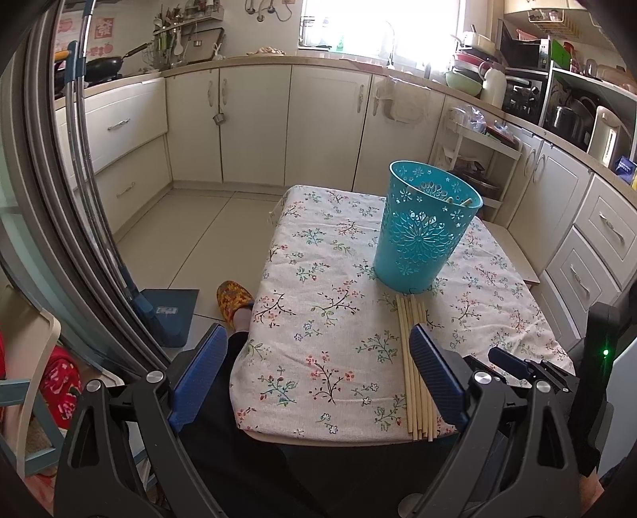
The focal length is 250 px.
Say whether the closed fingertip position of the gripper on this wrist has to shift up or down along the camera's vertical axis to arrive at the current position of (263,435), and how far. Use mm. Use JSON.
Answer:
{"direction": "down", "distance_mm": 128}

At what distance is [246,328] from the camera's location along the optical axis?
62.3 cm

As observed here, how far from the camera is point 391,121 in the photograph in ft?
3.295

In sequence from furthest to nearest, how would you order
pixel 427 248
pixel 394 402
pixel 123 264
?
pixel 123 264 → pixel 427 248 → pixel 394 402

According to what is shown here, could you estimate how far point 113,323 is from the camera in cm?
30.7

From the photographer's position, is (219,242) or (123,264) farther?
(219,242)

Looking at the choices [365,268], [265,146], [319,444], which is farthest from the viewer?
[265,146]

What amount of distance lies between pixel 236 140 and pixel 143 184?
569mm

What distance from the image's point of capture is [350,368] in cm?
24.5

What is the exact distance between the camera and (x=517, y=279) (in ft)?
1.252

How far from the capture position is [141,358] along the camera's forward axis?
0.383m

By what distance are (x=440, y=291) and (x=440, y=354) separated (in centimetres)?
30.3

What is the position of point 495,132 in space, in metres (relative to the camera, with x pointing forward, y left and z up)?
(0.732, -0.762, 0.537)

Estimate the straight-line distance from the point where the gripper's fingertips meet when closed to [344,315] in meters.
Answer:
0.178

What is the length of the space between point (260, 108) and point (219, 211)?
57.2 centimetres

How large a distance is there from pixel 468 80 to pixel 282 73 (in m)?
0.935

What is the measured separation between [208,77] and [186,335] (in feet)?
3.856

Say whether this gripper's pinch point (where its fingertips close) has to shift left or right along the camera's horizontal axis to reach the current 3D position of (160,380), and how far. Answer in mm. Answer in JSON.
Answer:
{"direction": "left", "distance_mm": 53}

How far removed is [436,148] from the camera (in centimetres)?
104.4

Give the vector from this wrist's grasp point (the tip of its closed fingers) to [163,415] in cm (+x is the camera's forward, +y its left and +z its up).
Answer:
(-8.0, 4.5, -1.1)

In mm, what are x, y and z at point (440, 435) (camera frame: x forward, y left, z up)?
(181, -128, -183)

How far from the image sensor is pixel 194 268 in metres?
0.903

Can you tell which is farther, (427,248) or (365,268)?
(365,268)

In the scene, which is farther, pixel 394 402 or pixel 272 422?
pixel 394 402

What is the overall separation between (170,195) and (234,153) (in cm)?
51.4

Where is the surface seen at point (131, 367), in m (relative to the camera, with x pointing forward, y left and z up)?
(0.359, 0.381, -0.223)

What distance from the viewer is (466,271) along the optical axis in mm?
390
